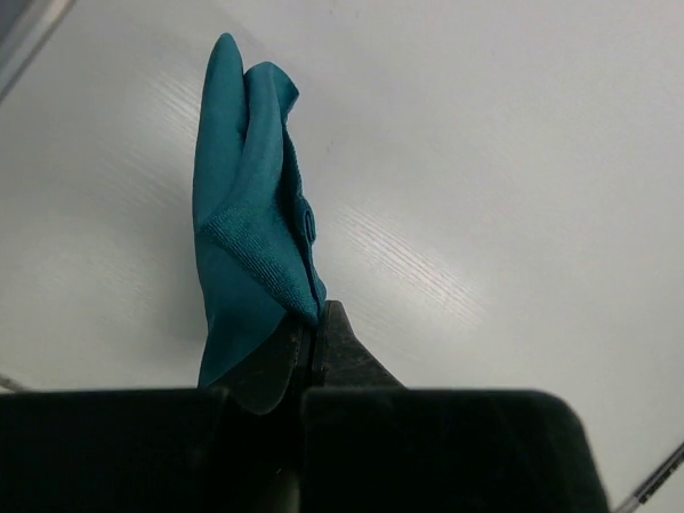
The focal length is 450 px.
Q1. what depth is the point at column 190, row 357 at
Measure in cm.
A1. 37.5 centimetres, roughly.

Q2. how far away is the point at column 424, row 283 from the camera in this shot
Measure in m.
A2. It's roughly 0.430 metres from the lens.

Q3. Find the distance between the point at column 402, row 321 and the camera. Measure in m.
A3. Looks like 0.431 metres.

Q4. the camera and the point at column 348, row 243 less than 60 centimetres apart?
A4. Yes.

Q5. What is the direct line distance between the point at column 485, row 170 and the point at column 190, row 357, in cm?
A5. roughly 31.7 centimetres

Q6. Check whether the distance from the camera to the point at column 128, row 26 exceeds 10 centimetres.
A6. Yes.

